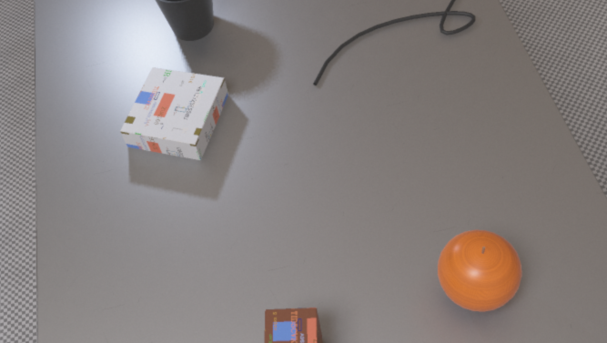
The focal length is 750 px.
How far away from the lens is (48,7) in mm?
1116

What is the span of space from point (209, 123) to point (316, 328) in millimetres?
331

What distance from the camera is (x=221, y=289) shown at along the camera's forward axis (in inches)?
32.55

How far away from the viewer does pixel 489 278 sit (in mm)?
731

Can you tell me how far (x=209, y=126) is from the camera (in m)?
0.94

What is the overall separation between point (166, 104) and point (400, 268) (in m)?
0.36

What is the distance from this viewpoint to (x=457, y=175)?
882 millimetres

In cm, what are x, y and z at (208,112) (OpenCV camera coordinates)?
(-11.7, -7.3, 92.7)

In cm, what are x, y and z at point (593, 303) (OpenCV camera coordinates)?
(29.5, 13.4, 78.0)

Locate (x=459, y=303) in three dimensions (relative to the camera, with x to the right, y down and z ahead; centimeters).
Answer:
(15.5, 13.1, 75.8)

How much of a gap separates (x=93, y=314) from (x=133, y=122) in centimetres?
24.3

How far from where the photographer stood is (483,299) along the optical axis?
738 millimetres

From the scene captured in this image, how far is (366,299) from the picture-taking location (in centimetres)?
80.5

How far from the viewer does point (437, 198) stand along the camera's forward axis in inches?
34.13

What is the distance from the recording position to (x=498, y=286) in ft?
2.40
